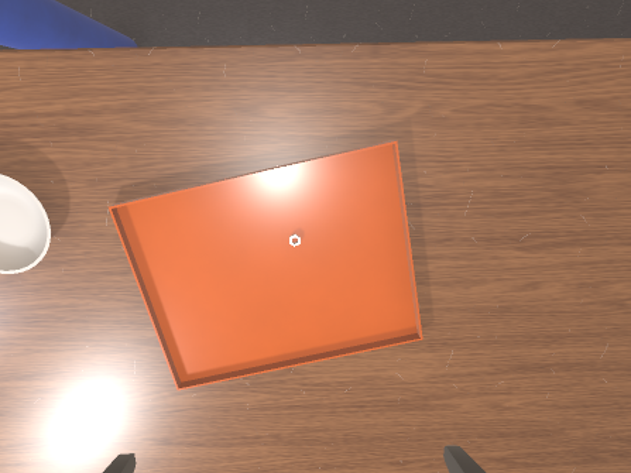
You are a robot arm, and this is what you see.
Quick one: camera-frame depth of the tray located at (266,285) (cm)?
About 41.7cm.
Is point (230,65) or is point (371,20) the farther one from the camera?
Point (371,20).
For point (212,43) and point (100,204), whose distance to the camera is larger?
Point (212,43).
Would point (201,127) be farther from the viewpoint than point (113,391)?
No.
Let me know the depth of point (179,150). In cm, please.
About 38.0cm.
